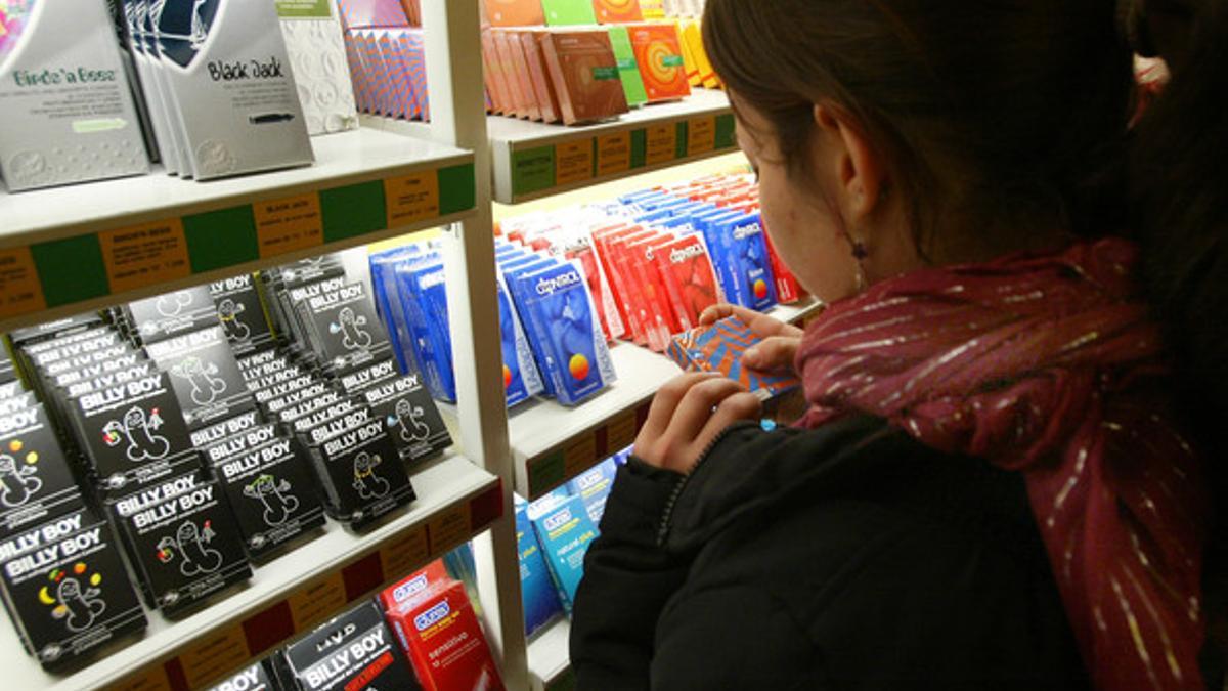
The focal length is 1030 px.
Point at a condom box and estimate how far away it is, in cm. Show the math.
Pixel: (180, 542)
Edge pixels: (151, 487), (211, 594)
Size in the image = √((211 − 151)² + (594 − 487)²) = 123 px
Real size ≈ 8.3 cm
Distance = focal length × real size / size in the image = 1030 × 8.3 / 123 = 69.5 cm
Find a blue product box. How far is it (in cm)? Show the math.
Pixel: (567, 332)
Edge pixels: (546, 268), (588, 397)
Size in the image = √((588 − 546)² + (397 − 268)²) = 136 px
Real size ≈ 12.5 cm
Distance = focal length × real size / size in the image = 1030 × 12.5 / 136 = 94.7 cm
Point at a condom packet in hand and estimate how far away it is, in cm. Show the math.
Pixel: (727, 356)
Edge pixels: (677, 335), (796, 387)
Size in the image = √((796 − 677)² + (387 − 335)²) = 130 px
Real size ≈ 9.5 cm
Distance = focal length × real size / size in the image = 1030 × 9.5 / 130 = 75.3 cm
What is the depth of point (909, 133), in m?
0.485
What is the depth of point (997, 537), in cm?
46.2
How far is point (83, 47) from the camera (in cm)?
62.7
